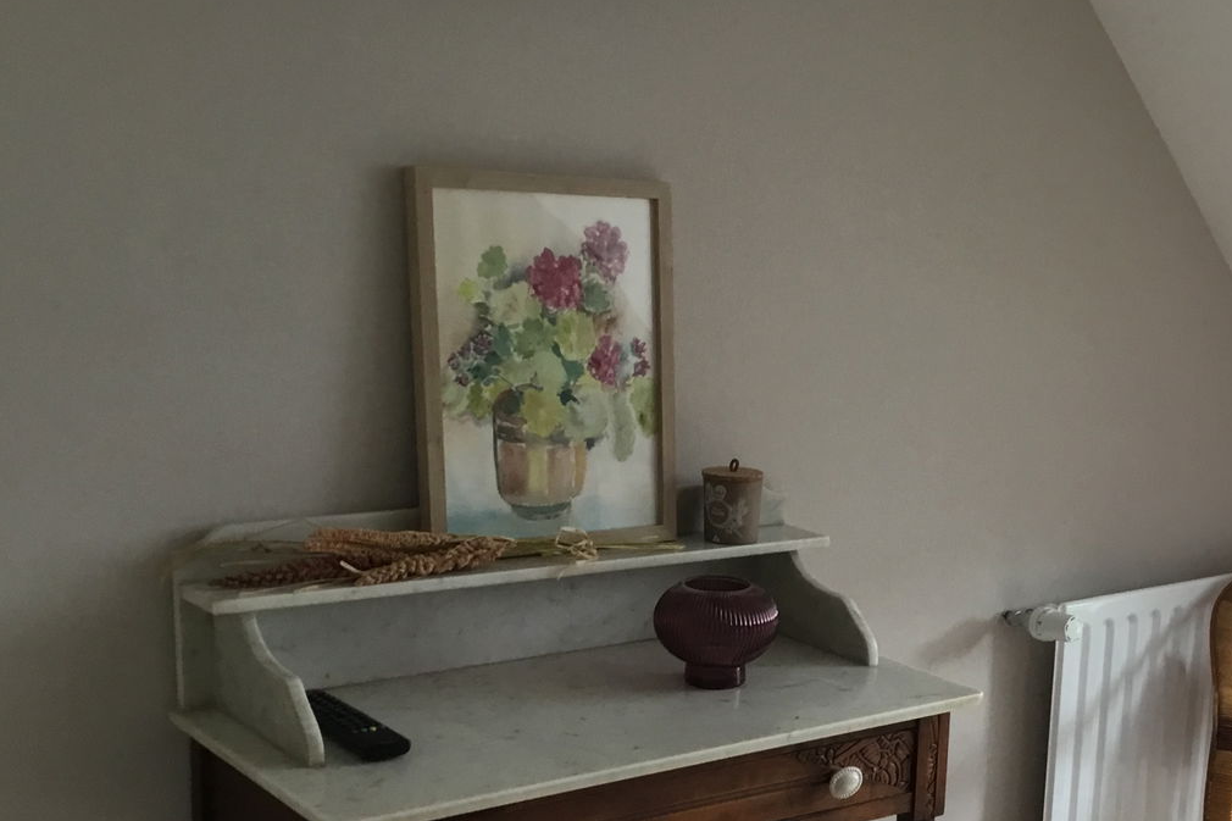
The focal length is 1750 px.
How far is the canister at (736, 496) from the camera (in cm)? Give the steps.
Edges: (734, 458), (734, 545)
Physical size ≈ 11.0 cm
Apparent size = 545 - 458 = 87 px
Depth = focal length * physical size / apparent size = 1750 * 11.0 / 87 = 221.3 cm
